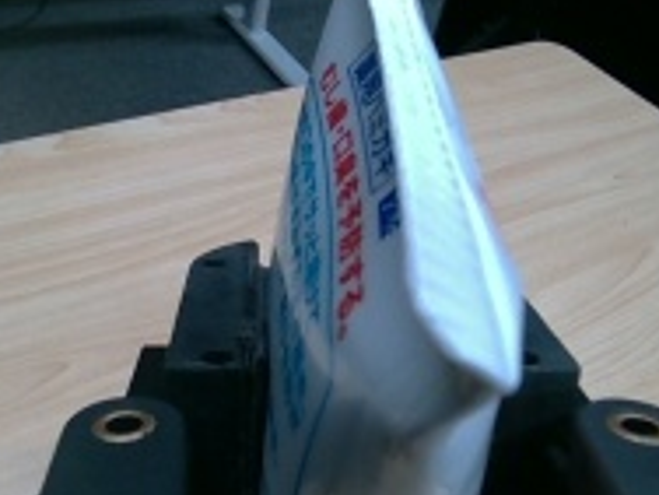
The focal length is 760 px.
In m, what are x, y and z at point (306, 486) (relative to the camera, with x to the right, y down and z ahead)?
(-0.002, 0.022, 0.071)

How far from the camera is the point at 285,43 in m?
1.943

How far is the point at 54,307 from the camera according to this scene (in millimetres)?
365

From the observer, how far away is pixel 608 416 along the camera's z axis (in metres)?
0.078

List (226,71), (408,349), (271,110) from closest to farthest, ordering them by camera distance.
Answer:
(408,349)
(271,110)
(226,71)

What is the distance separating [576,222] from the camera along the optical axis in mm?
508

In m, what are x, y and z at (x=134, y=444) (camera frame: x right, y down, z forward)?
(-0.018, 0.019, 0.070)

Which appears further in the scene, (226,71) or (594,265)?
(226,71)

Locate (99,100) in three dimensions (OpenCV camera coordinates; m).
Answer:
(-0.495, -0.317, 1.601)

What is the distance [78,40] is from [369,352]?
186.1 cm

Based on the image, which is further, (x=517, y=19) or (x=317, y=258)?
(x=517, y=19)

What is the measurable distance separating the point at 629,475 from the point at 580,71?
65.7cm

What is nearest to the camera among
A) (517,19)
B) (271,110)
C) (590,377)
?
(590,377)

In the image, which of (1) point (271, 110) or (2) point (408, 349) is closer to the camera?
(2) point (408, 349)

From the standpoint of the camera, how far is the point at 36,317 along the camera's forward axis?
1.175 ft

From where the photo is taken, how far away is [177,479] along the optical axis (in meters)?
0.065

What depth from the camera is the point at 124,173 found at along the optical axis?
0.449 m

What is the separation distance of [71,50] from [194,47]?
0.297 meters

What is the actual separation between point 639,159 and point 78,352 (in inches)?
17.10

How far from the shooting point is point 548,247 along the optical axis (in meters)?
0.483

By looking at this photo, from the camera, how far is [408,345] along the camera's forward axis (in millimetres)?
61

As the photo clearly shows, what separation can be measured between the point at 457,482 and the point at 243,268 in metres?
0.054
